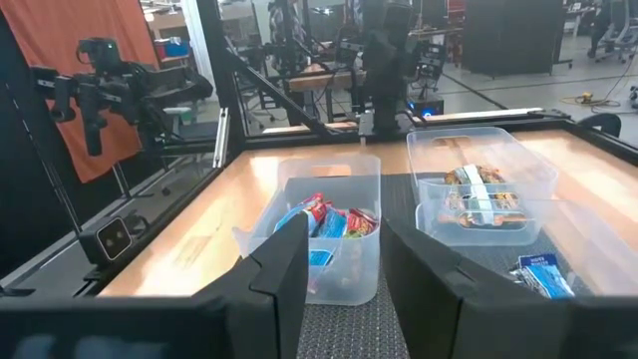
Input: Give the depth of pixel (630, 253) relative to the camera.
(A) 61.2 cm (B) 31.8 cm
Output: B
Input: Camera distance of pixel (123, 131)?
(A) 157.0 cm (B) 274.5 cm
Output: B
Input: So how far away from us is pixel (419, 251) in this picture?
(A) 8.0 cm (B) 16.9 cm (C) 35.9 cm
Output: A
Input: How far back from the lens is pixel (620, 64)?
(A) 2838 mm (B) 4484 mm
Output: B
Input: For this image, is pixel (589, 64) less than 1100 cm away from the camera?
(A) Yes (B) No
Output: A
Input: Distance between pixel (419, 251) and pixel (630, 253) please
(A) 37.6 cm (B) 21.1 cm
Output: A
